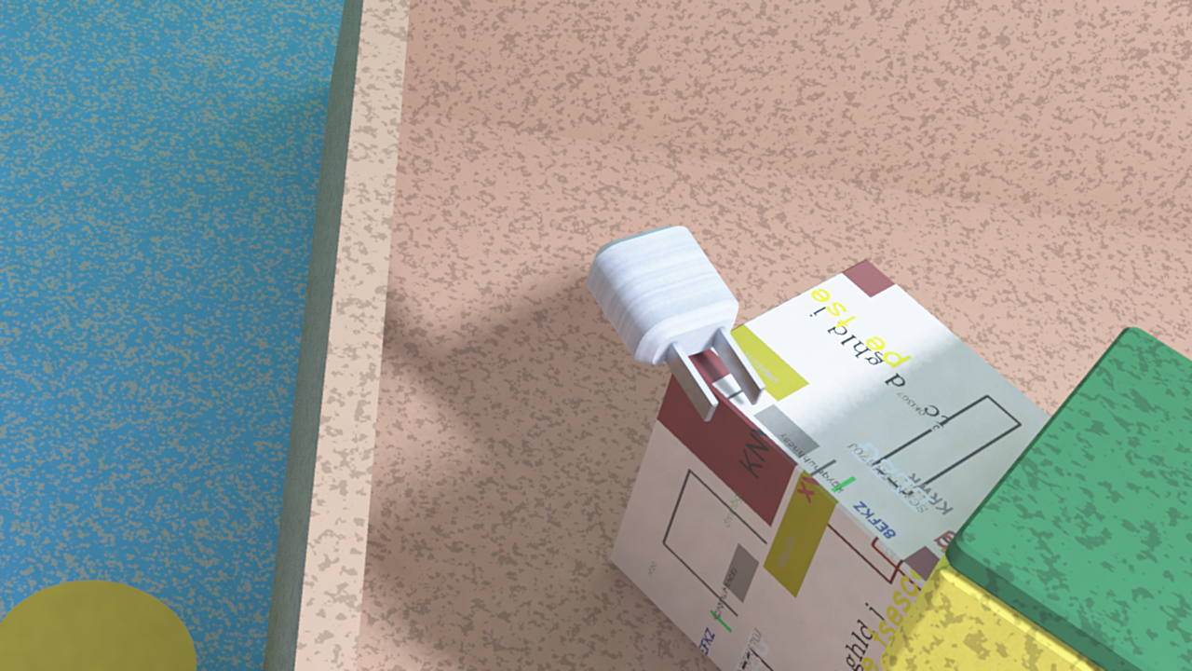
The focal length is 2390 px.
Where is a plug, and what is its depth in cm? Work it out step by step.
Position in the image: (670, 308)
Edge pixels: (633, 355), (730, 291)
Size in the image = √((730 − 633)² + (355 − 291)²) = 116 px
Physical size ≈ 2.6 cm
Distance = focal length × physical size / size in the image = 2390 × 2.6 / 116 = 53.6 cm
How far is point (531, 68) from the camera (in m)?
0.678
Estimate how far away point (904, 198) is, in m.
0.709
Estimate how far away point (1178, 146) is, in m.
0.700
